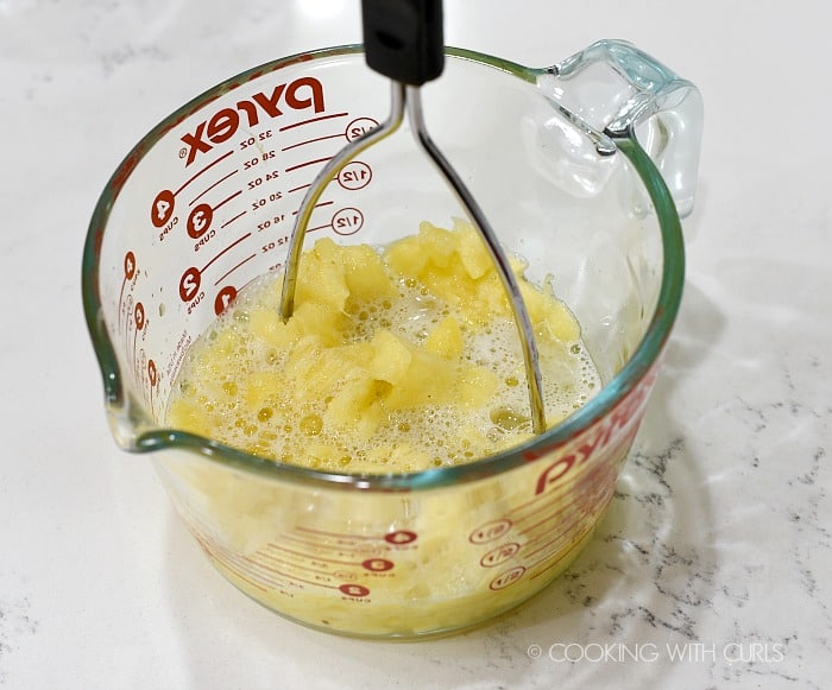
Which is further off, the glass rim or the spot at 139,478?
Answer: spot at 139,478
Give me the depth of the crushed pineapple. [centimeters] Number only.
Answer: 47.1
For the log: distance between the glass rim at 380,481 and the crushed pineapple at 382,360 in centimeters? Number only.
Answer: 9.8
Is the spot at 79,166 or the spot at 590,184 the nearer one?
Answer: spot at 590,184
What depth would a depth sensor at the camera report for the spot at 464,244 in centimeters? Number only.
Answer: 50.0
If you measured straight from the spot at 79,166 to the spot at 464,244 with a ruler, what would you get in centimeters? Number only.
Answer: 14.7
